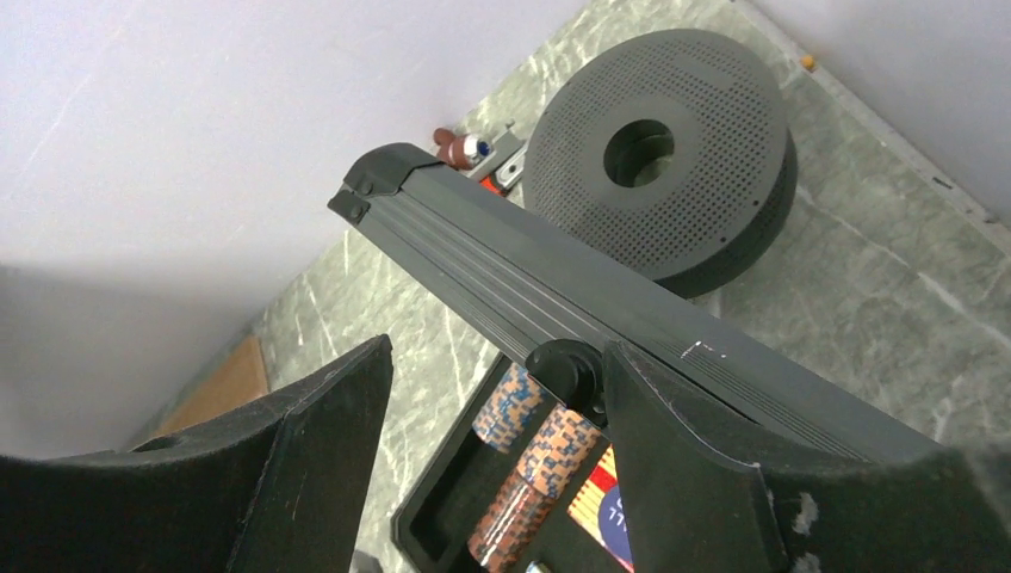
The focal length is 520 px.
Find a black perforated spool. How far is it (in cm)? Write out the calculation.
Pixel: (675, 92)
Edges: (563, 87), (786, 213)
Size in the image = √((786 - 563)² + (213 - 87)²) = 256 px
Real size ≈ 20.1 cm
Depth = focal length × real size / size in the image = 520 × 20.1 / 256 = 40.8 cm
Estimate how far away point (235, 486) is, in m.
0.068
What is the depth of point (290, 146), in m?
0.542
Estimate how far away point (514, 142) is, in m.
0.518
